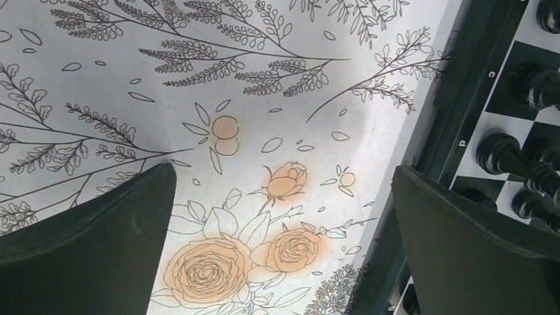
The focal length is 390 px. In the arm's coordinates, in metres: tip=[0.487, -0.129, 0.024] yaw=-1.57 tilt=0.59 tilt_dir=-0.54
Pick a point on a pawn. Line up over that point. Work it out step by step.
Pawn: pixel (527, 204)
Spot straight below the gripper: (272, 154)
Gap right in the image ≈ 0.128 m
Gap up in the image ≈ -0.037 m
Image right, in the arm's axes = (cos(yaw), sin(yaw)) = (cos(-1.57), sin(-1.57)) = (0.001, -1.000)
Image up, in the arm's axes = (-sin(yaw), cos(yaw)) = (1.000, 0.001)
Move = gap right * image right + gap up * image up = 0.128 * (0.001, -1.000) + (-0.037) * (1.000, 0.001) = (-0.037, -0.128) m
Goal = tip + move = (0.487, -0.129) + (-0.037, -0.128) = (0.450, -0.257) m
Distance to move = sqrt((-0.037)^2 + (-0.128)^2) = 0.133 m
Lined up to begin with (within 0.02 m)? 0.133 >= 0.02, so no
